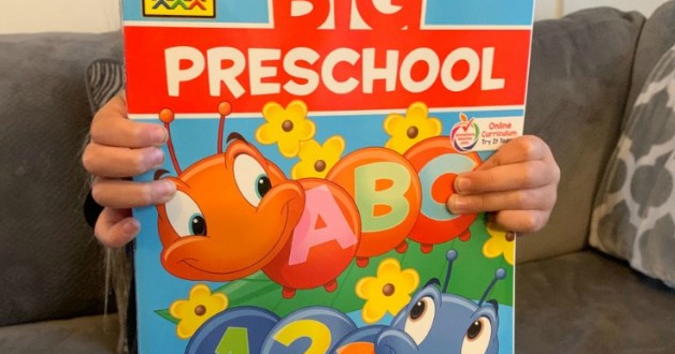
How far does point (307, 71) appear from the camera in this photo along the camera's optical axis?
0.53m

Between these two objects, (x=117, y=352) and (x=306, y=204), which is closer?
(x=306, y=204)

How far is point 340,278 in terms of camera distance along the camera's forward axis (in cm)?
56

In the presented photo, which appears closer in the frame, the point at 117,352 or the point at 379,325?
the point at 379,325

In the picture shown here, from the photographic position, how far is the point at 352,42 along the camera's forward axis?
0.54m

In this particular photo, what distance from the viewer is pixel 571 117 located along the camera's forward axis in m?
1.28

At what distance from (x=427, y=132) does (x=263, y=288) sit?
166 mm

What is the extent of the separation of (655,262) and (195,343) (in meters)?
0.82

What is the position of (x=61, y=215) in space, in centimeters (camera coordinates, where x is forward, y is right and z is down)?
(108, -39, 5)

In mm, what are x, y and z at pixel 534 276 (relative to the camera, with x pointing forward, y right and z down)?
(1236, 322, 162)

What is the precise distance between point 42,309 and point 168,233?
26.2 inches

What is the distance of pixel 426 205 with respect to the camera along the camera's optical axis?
569 millimetres

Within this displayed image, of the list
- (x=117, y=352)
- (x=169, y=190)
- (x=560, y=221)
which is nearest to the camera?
(x=169, y=190)

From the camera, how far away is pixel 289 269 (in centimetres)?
56

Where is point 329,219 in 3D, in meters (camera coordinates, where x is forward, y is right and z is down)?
(0.55, -0.01, 0.03)

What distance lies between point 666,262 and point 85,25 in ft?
3.34

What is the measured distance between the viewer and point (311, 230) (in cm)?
55

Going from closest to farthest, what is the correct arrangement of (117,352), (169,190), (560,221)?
(169,190) → (117,352) → (560,221)

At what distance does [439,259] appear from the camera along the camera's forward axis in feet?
1.89

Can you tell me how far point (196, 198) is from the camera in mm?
532

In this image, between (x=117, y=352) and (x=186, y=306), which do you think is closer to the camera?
(x=186, y=306)

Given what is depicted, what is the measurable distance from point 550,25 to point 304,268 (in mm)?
932

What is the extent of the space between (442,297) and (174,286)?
20cm
